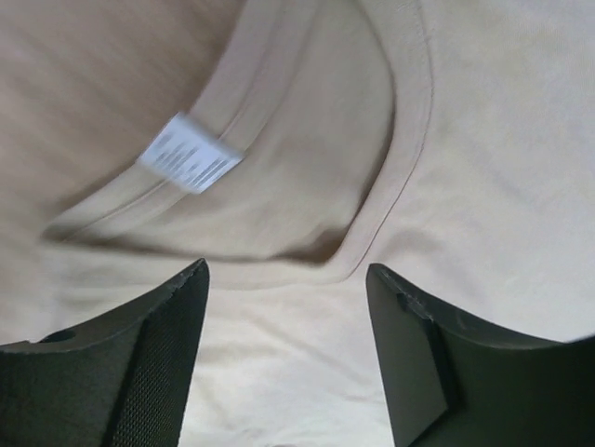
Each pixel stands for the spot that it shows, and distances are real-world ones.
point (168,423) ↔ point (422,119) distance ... 5.9 inches
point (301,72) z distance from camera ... 5.7 inches
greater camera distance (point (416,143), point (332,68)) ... Point (416,143)
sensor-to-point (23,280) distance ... 7.1 inches
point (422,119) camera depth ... 6.4 inches
